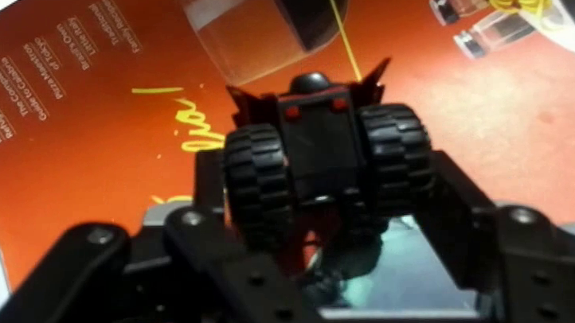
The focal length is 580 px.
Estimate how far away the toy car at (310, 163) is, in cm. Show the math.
Physical span ≈ 5.3 cm
Endpoints: (225, 179), (429, 142)
Span in pixels = √((429 - 225)² + (179 - 142)²) = 207 px
Distance = focal length × physical span / span in pixels = 580 × 5.3 / 207 = 14.9 cm
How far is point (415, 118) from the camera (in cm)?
15.3
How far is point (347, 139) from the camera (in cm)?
15.4
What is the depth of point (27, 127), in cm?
26.0
